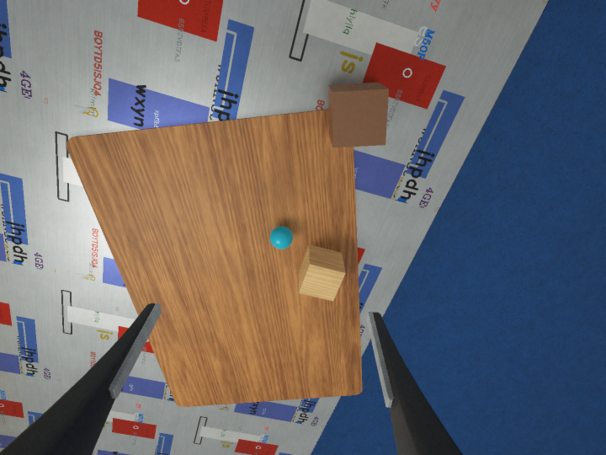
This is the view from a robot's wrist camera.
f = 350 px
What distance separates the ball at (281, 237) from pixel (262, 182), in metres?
0.067 metres
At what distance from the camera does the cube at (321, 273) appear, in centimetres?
41.3 centimetres
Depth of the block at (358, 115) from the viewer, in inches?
12.7 inches
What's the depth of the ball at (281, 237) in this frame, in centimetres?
41.1 centimetres
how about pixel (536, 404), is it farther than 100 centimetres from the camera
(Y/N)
Y
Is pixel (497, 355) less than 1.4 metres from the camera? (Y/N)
N
